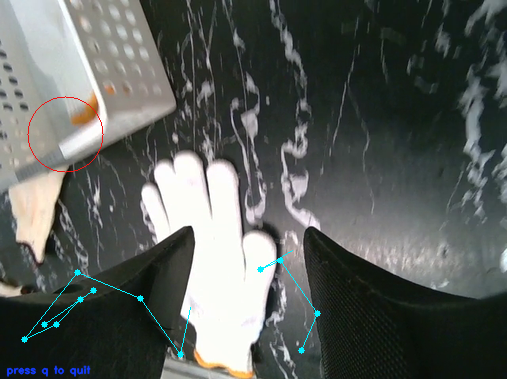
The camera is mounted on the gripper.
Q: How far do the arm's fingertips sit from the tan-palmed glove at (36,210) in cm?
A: About 40.6 centimetres
